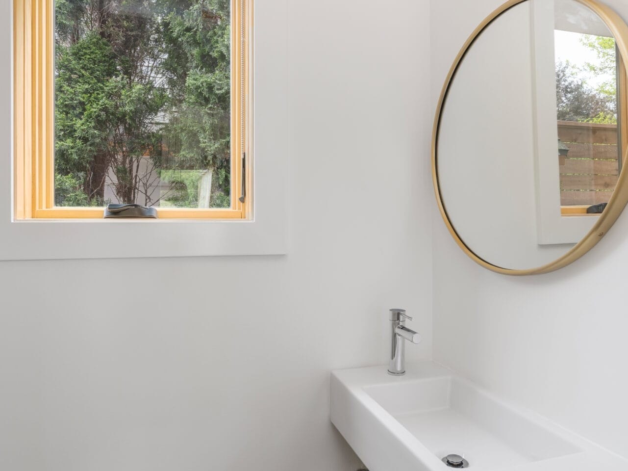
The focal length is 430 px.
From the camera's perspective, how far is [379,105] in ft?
4.32

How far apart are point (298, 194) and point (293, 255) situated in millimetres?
178

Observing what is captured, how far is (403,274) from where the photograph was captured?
52.9 inches

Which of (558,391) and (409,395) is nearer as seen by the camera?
(558,391)

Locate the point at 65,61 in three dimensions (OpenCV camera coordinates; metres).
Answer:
(-0.68, -0.48, 1.18)

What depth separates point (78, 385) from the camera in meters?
1.10

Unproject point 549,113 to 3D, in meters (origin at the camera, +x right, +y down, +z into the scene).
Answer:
(0.49, -0.26, 0.91)

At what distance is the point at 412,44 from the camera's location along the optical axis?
1.36 meters

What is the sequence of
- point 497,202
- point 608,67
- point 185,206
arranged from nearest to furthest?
point 608,67
point 497,202
point 185,206

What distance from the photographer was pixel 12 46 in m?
1.06

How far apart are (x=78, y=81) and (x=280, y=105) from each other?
1.82 feet

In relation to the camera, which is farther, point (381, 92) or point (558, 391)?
point (381, 92)

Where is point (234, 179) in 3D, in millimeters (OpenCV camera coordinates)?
(-238, -168, 1293)

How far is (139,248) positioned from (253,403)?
53 cm

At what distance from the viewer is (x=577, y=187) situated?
33.1 inches

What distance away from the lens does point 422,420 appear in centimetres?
116

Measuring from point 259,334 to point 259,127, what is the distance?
58 cm

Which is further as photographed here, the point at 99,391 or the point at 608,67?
the point at 99,391

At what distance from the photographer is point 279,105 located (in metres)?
1.22

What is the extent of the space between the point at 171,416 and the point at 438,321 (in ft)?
2.70

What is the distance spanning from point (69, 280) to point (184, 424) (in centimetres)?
48

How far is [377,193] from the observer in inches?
51.8

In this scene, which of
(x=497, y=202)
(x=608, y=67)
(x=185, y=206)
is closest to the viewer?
(x=608, y=67)
